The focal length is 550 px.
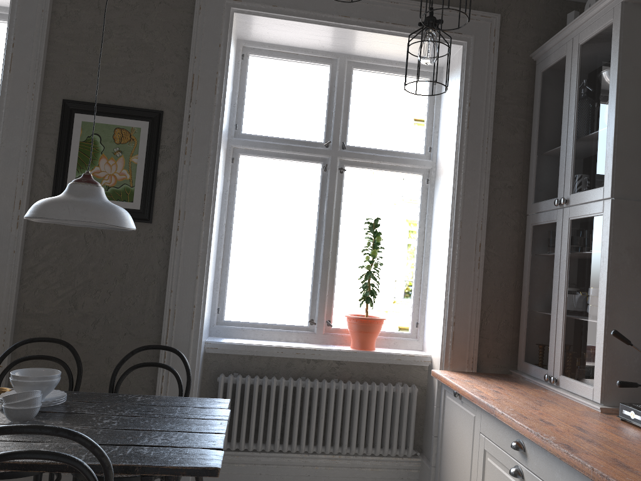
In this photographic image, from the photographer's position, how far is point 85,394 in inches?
96.3

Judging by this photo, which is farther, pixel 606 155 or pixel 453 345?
pixel 453 345

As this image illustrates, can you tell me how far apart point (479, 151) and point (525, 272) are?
755 mm

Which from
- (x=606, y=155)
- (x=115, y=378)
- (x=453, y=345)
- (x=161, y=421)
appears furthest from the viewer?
(x=453, y=345)

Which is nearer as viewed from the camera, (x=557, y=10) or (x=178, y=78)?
(x=178, y=78)

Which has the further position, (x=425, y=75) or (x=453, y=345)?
(x=425, y=75)

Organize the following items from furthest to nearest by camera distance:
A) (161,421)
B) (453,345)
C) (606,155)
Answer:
(453,345)
(606,155)
(161,421)

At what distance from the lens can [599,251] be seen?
99.3 inches

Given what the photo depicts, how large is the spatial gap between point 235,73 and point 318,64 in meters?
0.54

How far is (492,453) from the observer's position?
2381 mm

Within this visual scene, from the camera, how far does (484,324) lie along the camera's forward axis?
3243mm

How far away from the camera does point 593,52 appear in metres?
2.73

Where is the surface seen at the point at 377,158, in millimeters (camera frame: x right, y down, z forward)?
(211, -527, 3576)

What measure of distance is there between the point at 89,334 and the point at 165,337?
39cm

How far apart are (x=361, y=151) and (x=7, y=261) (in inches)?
82.7

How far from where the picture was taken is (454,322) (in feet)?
10.4

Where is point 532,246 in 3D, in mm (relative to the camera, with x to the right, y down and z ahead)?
(1074, 34, 3167)

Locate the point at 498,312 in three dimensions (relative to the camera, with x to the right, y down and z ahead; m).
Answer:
(0.91, 0.42, 3.26)

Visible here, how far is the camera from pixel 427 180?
11.9 ft

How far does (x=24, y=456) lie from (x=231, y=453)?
6.19ft

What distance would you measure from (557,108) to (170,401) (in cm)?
247

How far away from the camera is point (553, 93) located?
309 centimetres

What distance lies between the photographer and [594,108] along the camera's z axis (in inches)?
105
